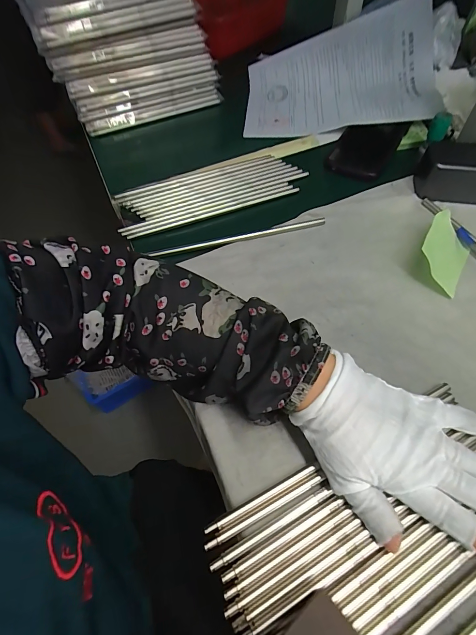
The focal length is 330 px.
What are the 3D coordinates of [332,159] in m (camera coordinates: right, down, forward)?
(0.135, -0.224, 0.465)

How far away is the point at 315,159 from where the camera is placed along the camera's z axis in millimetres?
476

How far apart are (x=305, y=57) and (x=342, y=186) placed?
33.9 cm

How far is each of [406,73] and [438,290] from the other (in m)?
0.432

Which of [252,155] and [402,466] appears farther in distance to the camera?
[252,155]

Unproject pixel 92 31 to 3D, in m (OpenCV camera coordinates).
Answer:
(-0.214, -0.420, 0.480)

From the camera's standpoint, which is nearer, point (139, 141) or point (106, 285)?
point (106, 285)

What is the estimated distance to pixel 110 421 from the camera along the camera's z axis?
1.037m

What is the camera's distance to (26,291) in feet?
0.604

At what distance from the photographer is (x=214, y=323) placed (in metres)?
0.227

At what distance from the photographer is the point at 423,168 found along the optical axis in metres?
0.432

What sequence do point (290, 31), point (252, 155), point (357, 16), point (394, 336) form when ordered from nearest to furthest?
1. point (394, 336)
2. point (252, 155)
3. point (357, 16)
4. point (290, 31)

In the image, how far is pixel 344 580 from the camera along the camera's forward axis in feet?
0.686

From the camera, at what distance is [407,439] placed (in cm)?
22.7

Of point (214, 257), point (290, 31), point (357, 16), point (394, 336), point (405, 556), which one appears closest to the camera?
point (405, 556)

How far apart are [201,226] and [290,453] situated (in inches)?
11.36

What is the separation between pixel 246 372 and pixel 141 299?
8.8 centimetres

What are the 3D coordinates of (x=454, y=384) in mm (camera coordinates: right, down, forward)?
(190, 58, 286)

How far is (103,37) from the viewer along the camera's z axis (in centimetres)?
49.2

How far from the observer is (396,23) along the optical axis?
50.5 centimetres

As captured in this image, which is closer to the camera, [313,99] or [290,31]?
[313,99]

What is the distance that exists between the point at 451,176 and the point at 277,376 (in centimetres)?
36.3

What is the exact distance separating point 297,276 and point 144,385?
0.822 m
